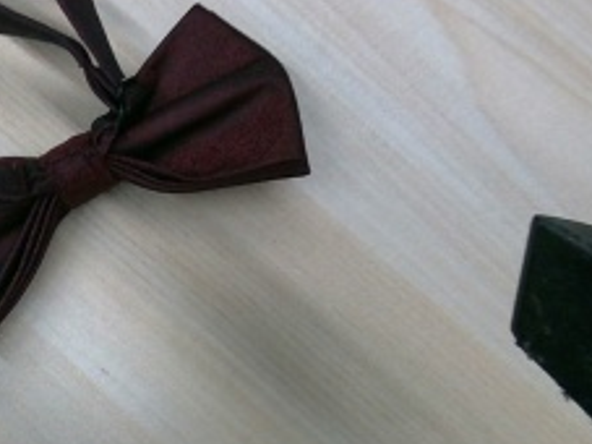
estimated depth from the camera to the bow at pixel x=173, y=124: 14.5 centimeters
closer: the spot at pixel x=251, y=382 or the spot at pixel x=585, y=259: The spot at pixel x=585, y=259
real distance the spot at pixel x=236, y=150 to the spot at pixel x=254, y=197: 2.3 centimeters
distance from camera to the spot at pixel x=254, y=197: 16.6 centimeters
